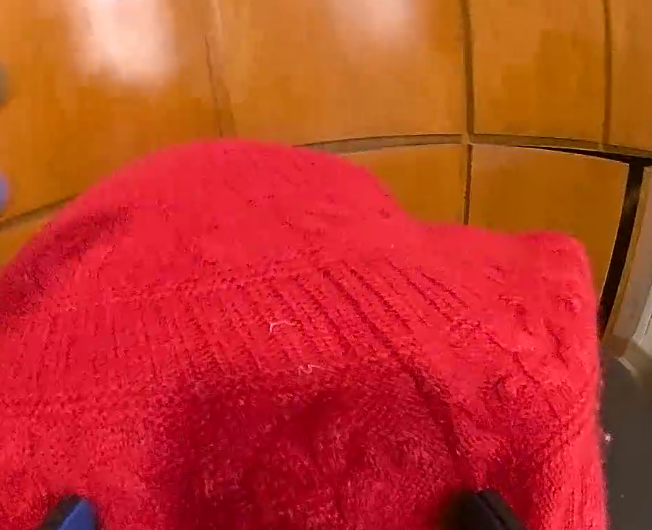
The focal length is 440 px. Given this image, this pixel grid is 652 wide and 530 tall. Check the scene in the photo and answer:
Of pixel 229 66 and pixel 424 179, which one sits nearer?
pixel 229 66

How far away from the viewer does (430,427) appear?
10.5cm

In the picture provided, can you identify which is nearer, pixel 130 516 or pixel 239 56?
pixel 130 516

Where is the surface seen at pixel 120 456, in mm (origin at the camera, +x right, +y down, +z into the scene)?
(-54, 49, 97)

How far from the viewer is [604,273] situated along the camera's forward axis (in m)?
0.833

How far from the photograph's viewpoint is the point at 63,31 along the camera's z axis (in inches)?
15.91

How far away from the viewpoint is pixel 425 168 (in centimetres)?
63.2

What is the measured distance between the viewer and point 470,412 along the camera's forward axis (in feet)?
0.350

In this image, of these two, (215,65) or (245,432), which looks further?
(215,65)

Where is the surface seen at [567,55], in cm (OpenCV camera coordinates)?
(43.3, -40.2, 63.4)

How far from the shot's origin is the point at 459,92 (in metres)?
0.605

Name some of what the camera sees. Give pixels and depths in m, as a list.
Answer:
- orange wood panelling (281, 13): 0.492 m

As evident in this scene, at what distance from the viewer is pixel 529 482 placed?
0.095 metres

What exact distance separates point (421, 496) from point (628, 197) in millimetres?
955

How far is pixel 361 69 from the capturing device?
1.810ft

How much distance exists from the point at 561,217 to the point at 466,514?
2.570 ft

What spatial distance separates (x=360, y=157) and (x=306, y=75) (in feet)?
0.450

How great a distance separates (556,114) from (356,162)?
39.7cm
